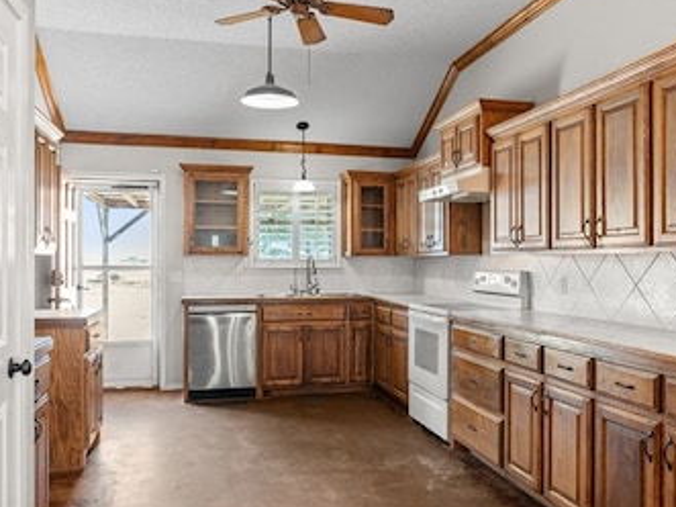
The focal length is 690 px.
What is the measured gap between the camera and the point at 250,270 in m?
7.09

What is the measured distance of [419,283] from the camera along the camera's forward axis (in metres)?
7.34

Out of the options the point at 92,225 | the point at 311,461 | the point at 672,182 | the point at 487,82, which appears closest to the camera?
the point at 672,182

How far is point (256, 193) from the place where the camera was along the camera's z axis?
23.4ft

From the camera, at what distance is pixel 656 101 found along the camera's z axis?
294cm

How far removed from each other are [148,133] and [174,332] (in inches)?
77.0

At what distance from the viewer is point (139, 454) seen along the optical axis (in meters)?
4.53

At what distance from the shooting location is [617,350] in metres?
2.71

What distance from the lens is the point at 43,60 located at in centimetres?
577

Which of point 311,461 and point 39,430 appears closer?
point 39,430

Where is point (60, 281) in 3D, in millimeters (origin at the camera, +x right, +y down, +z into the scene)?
(-2185, 226, 5562)

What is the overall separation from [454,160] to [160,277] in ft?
10.8

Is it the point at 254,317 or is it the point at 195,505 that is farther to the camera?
the point at 254,317

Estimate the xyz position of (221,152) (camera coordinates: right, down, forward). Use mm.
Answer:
(-1164, -1016, 7071)

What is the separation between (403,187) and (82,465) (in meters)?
4.01

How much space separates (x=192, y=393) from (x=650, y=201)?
4.50 meters

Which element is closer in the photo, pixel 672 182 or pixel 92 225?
pixel 672 182

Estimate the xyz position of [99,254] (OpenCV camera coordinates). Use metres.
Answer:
(-2.38, 0.02, 7.03)

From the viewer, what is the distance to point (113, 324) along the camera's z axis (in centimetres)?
697

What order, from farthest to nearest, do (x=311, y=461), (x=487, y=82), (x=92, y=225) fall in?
(x=92, y=225), (x=487, y=82), (x=311, y=461)

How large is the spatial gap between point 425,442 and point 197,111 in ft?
12.3

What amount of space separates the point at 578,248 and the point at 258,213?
4.13m

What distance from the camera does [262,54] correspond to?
233 inches
